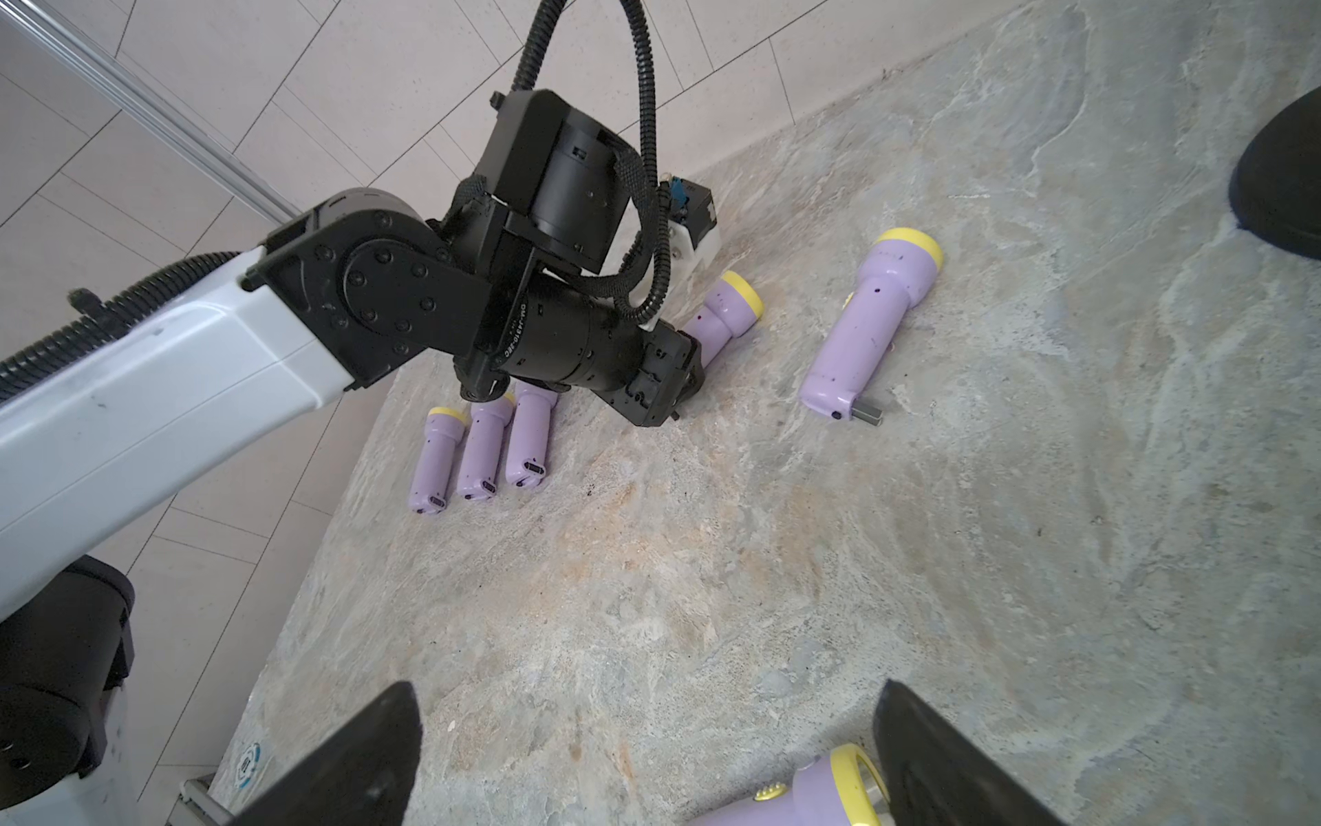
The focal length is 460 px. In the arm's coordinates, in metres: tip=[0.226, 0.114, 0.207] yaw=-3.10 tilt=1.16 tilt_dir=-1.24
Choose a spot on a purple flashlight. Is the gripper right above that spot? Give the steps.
Purple flashlight: at (905, 259)
Going straight down, the gripper lands at: (841, 750)
Gap right in the picture ≈ 0.100 m
Gap up in the picture ≈ 0.248 m
Picture right, in the arm's axes = (cos(yaw), sin(yaw)) = (cos(-3.10), sin(-3.10)) = (-0.999, -0.042)
Picture up, in the arm's axes = (-sin(yaw), cos(yaw)) = (0.042, -0.999)
Move = gap right * picture right + gap up * picture up = 0.100 * (-0.999, -0.042) + 0.248 * (0.042, -0.999) = (-0.089, -0.252) m
Goal = tip + move = (0.226, 0.114) + (-0.089, -0.252) = (0.137, -0.138) m
Length of the move = sqrt((-0.089)^2 + (-0.252)^2) = 0.267 m
Lined up (within 0.02 m)? 0.267 >= 0.02, so no
